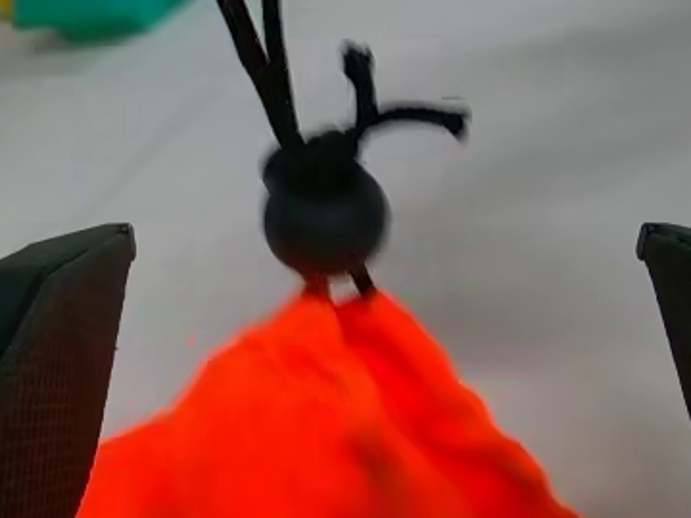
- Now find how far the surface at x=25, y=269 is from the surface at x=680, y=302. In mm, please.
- 77 mm.
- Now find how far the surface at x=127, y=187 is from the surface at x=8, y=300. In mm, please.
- 250 mm.
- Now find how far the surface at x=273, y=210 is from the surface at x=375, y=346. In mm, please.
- 38 mm.
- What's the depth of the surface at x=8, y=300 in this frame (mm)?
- 71 mm.
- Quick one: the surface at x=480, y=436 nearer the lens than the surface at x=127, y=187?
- Yes.
